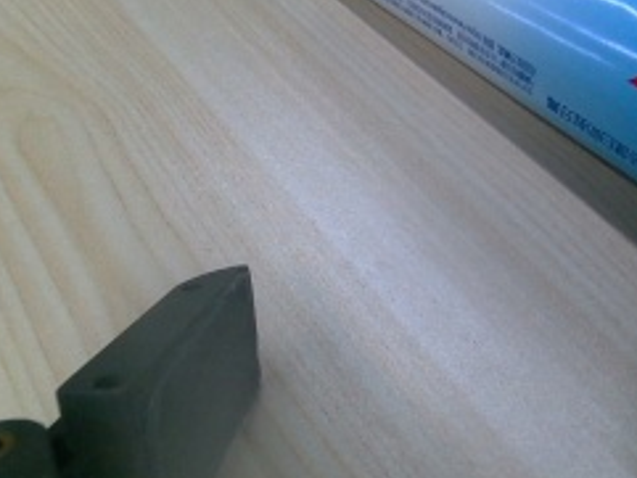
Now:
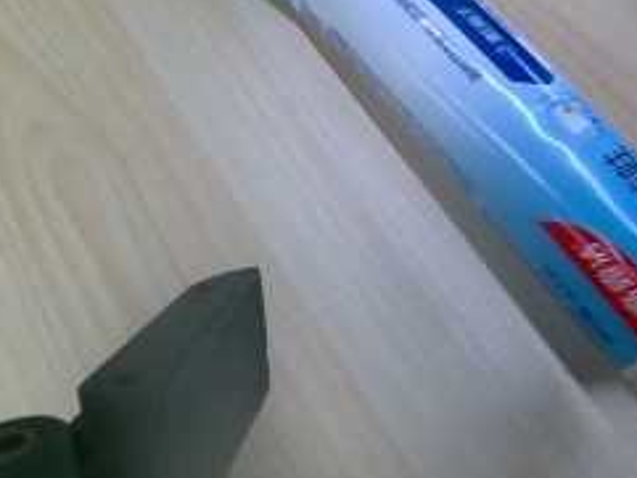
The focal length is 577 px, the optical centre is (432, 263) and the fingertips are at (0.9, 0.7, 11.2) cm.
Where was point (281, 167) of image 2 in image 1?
[292, 102]
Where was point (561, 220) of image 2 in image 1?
out of view
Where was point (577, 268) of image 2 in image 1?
out of view
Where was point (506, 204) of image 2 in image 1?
[582, 72]
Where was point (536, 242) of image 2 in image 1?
[631, 110]
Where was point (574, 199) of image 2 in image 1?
out of view
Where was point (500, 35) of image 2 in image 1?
out of view
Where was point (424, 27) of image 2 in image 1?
out of view
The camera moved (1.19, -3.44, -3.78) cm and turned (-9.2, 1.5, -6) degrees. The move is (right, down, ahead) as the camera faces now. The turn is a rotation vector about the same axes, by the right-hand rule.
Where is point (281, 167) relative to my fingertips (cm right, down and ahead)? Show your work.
Match in image 1: (292, 102)
Lens distortion: small
Without the rotation = (292, 102) rotated by (9.2, -1.5, 6) degrees = (290, -21)
Disparity in y = -21 - 167 = -188 px
Pixels from centre = -21 - 263 = -284 px
Depth = (focal length · move down - pixels from centre · move ahead) / disparity = (577 · (-3.44) - (-284) · (-3.78)) / (-188) = (-1984.88 - 1073.52) / (-188) = -3058.4 / (-188) = 16.3 cm
Right of the camera = (x - centre x) · depth / focal length = (281 - 432) · 16.3 / 577 = -4.3 cm
Down from the camera = (y - centre y) · depth / focal length = (167 - 263) · 16.3 / 577 = -2.7 cm
From the fingertips = (right, down, depth) - fingertips = (-4.3, -2.7, 16.3) - (0.9, 0.7, 11.2) = (-5.2, -3.4, 5.1) cm
If I closed now, would that point be between the fingertips? no
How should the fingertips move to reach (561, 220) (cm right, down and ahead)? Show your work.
Match in image 1: out of view, so can't triangulate
Depth ≈ 13.0 cm
Right of the camera = (x - centre x) · depth / focal length = (561 - 432) · 13.0 / 577 = 2.9 cm
Down from the camera = (y - centre y) · depth / focal length = (220 - 263) · 13.0 / 577 = -1.0 cm
From the fingertips = (right, down, depth) - fingertips = (2.9, -1.0, 13.0) - (0.9, 0.7, 11.2) = (2.0, -1.7, 1.8) cm
If I closed now, would that point be between the fingertips? no
